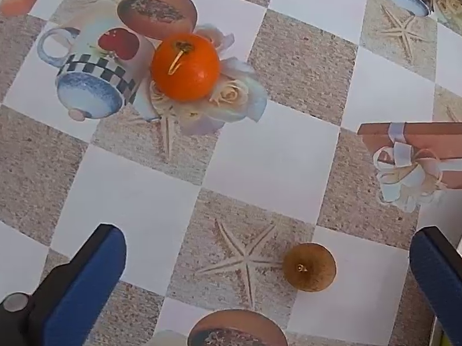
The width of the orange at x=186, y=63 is 3.6 centimeters.
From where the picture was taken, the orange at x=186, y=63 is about 17.2 centimeters away.
